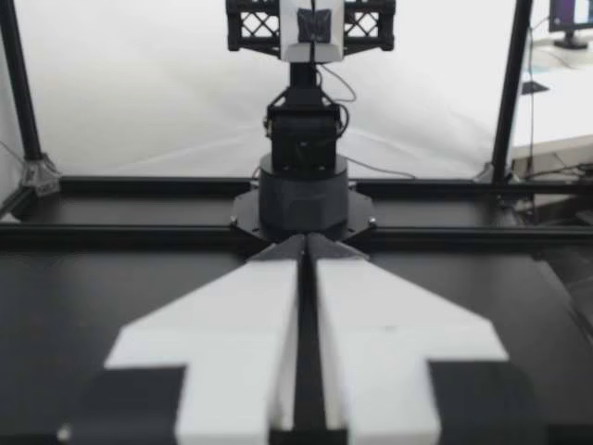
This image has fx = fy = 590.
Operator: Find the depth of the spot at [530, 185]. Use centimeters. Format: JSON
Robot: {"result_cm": 93.8}
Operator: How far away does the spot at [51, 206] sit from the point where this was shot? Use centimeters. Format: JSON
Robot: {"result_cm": 88.0}
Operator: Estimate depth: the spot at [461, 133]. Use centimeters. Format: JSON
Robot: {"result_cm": 99.8}
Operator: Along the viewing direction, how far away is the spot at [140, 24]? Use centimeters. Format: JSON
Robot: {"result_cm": 96.8}
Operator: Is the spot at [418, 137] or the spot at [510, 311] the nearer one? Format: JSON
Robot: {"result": "spot at [510, 311]"}
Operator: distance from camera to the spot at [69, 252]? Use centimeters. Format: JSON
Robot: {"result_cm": 76.4}
